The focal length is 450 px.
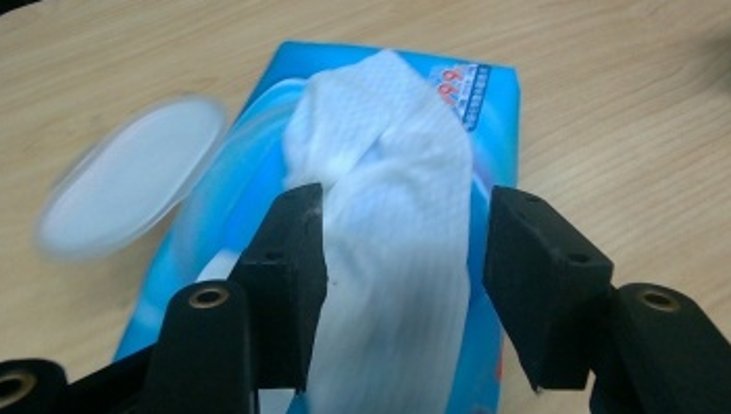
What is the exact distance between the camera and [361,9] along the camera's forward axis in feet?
1.113

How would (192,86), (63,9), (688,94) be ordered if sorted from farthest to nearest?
(63,9), (192,86), (688,94)

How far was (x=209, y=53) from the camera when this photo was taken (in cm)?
32.9

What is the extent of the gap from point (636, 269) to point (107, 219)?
21.9cm

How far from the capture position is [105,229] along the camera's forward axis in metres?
0.159

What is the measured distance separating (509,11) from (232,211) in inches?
10.31

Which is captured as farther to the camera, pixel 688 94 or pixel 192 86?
pixel 192 86

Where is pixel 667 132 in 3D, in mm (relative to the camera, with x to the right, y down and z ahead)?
(162, -40, 242)

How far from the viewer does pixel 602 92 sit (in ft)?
0.864

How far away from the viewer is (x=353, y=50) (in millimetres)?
207

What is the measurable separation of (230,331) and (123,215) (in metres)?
0.121

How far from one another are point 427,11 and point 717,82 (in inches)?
7.29

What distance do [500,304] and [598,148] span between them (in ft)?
0.600

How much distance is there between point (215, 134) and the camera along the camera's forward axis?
0.182 metres

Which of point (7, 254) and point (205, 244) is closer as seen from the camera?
point (205, 244)

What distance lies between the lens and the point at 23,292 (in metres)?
0.230

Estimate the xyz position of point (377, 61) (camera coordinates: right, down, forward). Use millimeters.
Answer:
(5, -60, 187)

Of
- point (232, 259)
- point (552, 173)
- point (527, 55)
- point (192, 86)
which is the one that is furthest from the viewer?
point (192, 86)

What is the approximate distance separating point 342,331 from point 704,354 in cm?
7.7

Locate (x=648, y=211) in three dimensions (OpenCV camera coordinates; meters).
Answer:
(0.136, 0.002, 0.217)

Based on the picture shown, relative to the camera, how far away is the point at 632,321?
0.064 m

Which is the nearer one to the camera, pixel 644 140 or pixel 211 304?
pixel 211 304

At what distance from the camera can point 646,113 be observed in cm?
25.1
